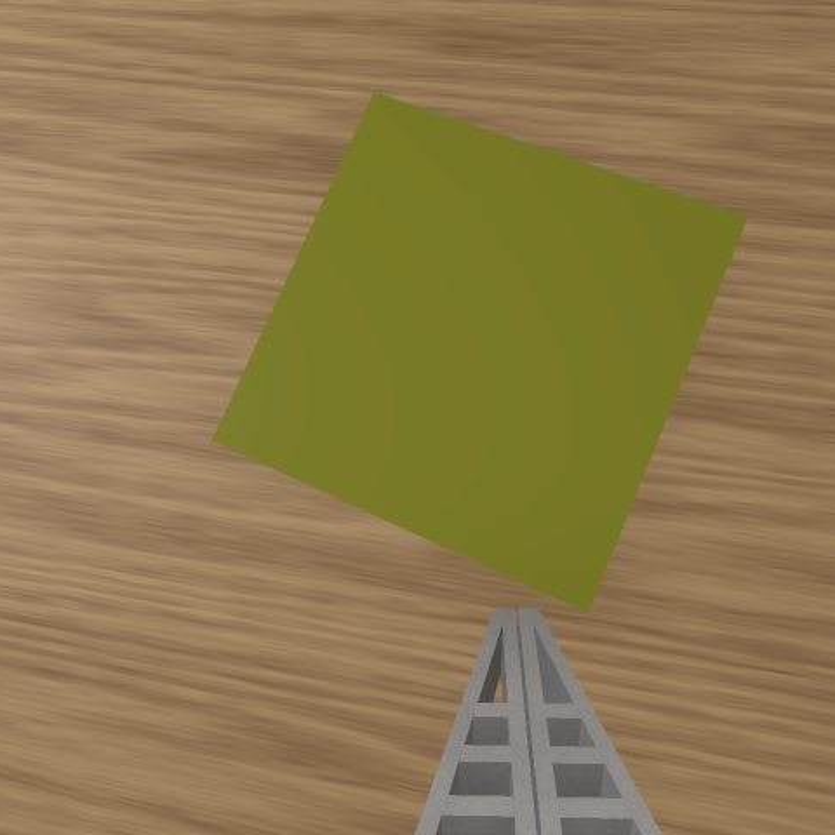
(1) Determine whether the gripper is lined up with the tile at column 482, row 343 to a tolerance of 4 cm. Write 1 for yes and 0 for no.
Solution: 0
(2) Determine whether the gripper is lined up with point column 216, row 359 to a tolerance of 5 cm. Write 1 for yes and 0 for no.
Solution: 0
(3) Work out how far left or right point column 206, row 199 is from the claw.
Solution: left: 9.3 cm
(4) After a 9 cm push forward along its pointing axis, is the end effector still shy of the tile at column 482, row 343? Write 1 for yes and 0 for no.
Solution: 0
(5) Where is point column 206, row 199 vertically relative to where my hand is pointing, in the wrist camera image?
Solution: up: 9.4 cm
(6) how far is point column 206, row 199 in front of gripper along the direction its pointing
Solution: 8.0 cm
